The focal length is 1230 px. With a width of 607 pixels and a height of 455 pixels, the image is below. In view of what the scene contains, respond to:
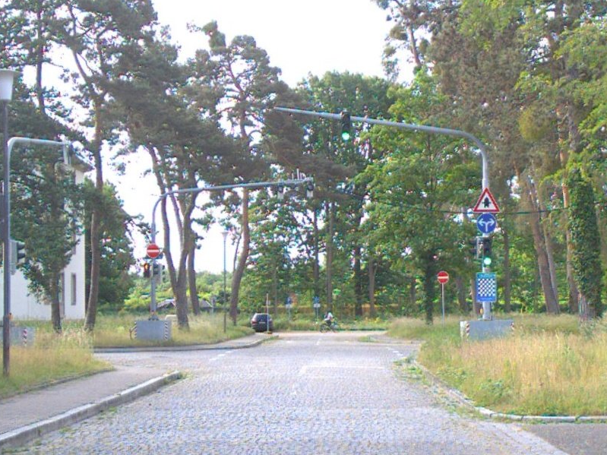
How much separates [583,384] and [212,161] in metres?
39.9

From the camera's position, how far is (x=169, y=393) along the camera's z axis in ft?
80.5

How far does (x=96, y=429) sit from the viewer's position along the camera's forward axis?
1651 cm

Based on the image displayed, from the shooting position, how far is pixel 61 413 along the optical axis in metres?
18.0

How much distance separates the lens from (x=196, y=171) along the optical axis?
56518 mm

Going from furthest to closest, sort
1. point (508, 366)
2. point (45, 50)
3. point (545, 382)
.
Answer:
point (45, 50) → point (508, 366) → point (545, 382)

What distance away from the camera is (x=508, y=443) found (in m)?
14.4

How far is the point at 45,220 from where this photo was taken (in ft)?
180

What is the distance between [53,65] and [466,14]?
47.3m

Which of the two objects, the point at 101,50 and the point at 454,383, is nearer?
the point at 454,383

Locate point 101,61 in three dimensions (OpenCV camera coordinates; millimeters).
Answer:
(-8774, -6843, 54314)

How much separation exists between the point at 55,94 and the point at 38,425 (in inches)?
1498

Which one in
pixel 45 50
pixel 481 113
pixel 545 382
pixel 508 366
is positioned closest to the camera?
pixel 545 382

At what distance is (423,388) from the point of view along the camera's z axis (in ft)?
83.7

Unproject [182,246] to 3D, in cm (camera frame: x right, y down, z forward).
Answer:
(-721, 109, 7366)

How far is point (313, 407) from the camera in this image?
19065 mm

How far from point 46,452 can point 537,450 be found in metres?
5.57

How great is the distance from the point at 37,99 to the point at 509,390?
1414 inches

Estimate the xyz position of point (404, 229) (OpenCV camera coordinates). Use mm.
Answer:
(5312, 64, 64536)

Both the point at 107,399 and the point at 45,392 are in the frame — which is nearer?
the point at 107,399

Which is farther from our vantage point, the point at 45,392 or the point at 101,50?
the point at 101,50

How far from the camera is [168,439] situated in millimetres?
14506

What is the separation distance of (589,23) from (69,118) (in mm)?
42876
